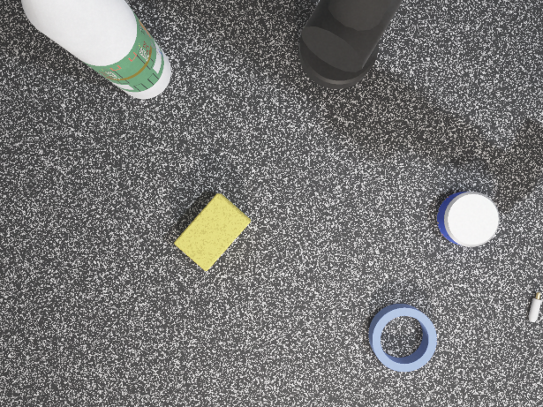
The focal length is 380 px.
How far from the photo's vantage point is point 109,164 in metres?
0.620

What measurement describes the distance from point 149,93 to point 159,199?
166 millimetres

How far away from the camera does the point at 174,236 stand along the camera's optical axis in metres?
0.621

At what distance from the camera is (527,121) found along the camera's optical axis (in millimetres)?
617

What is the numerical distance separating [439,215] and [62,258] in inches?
23.90

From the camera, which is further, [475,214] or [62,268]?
[62,268]

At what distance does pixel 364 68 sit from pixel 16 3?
0.558 meters

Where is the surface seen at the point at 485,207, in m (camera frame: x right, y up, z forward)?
(0.326, -0.006, 0.585)

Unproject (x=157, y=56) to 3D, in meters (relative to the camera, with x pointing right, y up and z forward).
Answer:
(-0.161, 0.207, 0.544)

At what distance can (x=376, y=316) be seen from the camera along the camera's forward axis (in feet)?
2.021

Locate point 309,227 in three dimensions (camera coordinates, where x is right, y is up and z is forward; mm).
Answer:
(61, -39, 621)

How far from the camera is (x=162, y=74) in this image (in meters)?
0.582

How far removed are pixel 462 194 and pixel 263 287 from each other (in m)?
0.341

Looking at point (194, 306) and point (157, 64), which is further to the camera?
point (194, 306)

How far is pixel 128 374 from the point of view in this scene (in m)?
0.625

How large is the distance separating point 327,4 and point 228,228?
1.075 ft

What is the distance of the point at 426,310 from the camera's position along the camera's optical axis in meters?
0.622

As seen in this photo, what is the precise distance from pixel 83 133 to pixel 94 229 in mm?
155

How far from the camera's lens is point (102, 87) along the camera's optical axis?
2.026ft

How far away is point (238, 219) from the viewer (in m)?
0.580
